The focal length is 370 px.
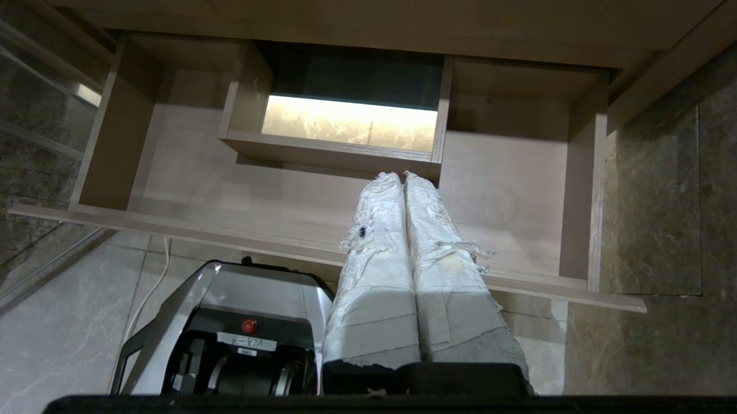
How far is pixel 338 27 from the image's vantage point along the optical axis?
591mm

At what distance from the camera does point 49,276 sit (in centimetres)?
105.8

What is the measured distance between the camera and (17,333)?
3.414 feet

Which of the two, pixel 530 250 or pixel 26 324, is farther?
pixel 26 324

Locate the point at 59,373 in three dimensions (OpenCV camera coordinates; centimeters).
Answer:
(-85.1, 45.6, 101.0)

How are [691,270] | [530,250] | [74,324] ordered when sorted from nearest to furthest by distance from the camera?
1. [691,270]
2. [530,250]
3. [74,324]

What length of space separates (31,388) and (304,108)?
1075 millimetres

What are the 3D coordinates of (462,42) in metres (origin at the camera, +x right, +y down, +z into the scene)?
(0.149, -0.264, 0.584)

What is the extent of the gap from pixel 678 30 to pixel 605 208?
405 millimetres

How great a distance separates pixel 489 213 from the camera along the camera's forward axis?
72.8cm

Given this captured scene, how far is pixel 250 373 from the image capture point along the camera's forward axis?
2.464 feet

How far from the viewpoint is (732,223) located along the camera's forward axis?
0.47 m

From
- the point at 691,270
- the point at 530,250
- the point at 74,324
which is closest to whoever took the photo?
the point at 691,270

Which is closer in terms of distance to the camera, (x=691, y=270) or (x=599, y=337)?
(x=691, y=270)

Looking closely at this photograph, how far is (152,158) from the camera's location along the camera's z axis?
32.60 inches

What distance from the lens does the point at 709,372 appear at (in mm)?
477

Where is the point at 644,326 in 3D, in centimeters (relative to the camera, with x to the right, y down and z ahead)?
(46.4, 19.9, 61.4)

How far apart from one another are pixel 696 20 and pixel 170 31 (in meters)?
0.83

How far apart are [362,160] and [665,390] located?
60.3 centimetres

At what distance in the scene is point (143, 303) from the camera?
1.03m

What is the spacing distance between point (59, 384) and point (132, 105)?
811 mm

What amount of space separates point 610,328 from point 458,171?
424mm

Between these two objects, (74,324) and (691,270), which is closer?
(691,270)
